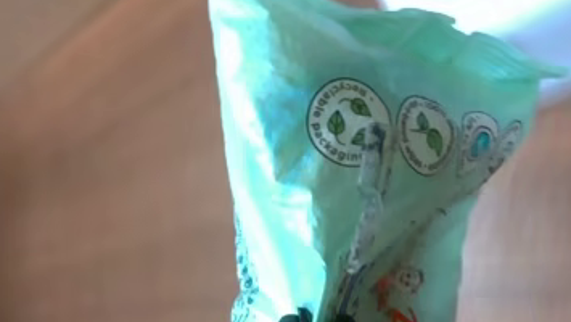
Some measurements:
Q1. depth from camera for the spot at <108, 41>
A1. 0.426 metres.

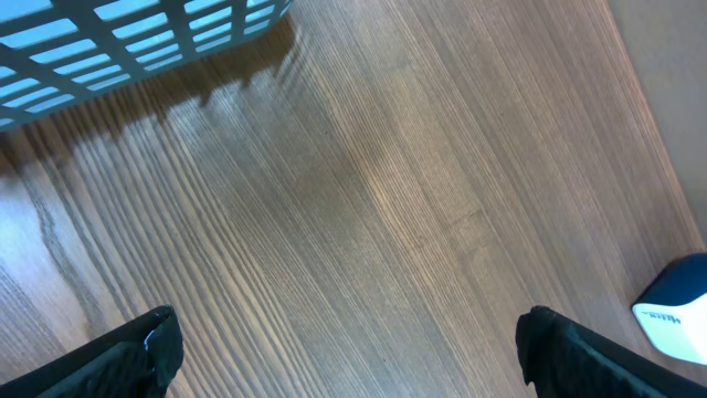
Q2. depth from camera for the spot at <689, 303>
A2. 0.384 metres.

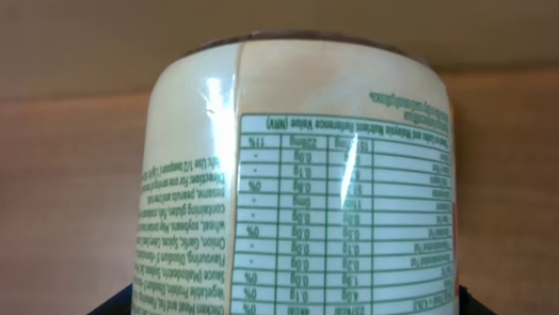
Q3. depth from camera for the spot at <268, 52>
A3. 0.061 metres.

